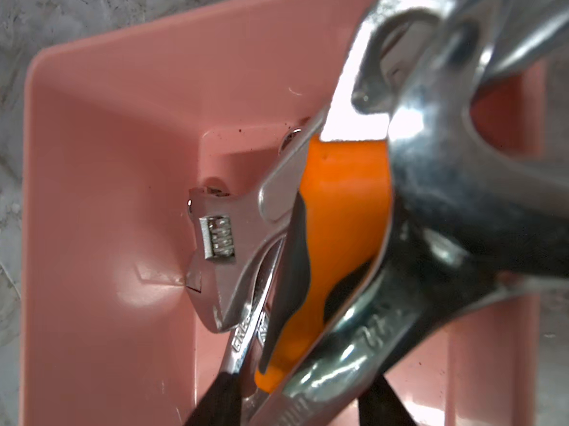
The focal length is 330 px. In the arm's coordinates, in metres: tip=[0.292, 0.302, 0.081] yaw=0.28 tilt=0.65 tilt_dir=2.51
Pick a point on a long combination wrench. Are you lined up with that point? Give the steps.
Long combination wrench: at (296, 410)
Where the gripper would land if lowered straight down: (303, 388)
Offset right in the image ≈ 0.002 m
Offset up in the image ≈ -0.002 m
Image right, in the arm's axes = (cos(yaw), sin(yaw)) = (cos(0.28), sin(0.28)) = (0.961, 0.276)
Image up, in the arm's axes = (-sin(yaw), cos(yaw)) = (-0.276, 0.961)
Move = offset right × image right + offset up × image up = 0.002 × (0.961, 0.276) + (-0.002) × (-0.276, 0.961) = (0.002, -0.001) m
New position = tip + move = (0.292, 0.302) + (0.002, -0.001) = (0.294, 0.301) m
Length of the move = √(0.002² + (-0.001)²) = 0.002 m
Lined up (within 0.02 m)? 0.002 < 0.02, so yes
